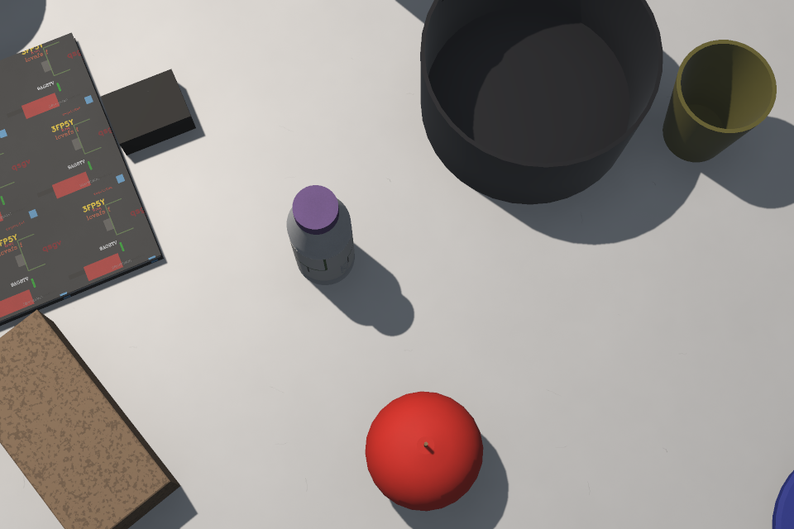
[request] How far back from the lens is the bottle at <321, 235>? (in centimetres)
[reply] From the viewpoint of this photo, the bottle at <321, 235> is 79.9 cm away.
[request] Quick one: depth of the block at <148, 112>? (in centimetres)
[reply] Looking through the camera, the block at <148, 112> is about 90.8 cm away.
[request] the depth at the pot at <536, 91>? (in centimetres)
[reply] The pot at <536, 91> appears at a camera distance of 93.8 cm.
